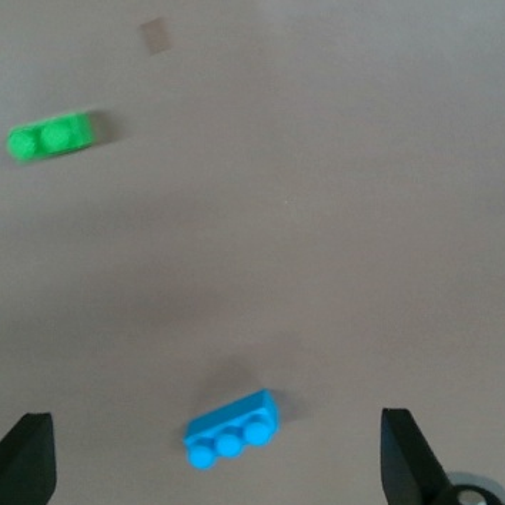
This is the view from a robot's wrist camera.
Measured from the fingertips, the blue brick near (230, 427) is 17.1 in away.
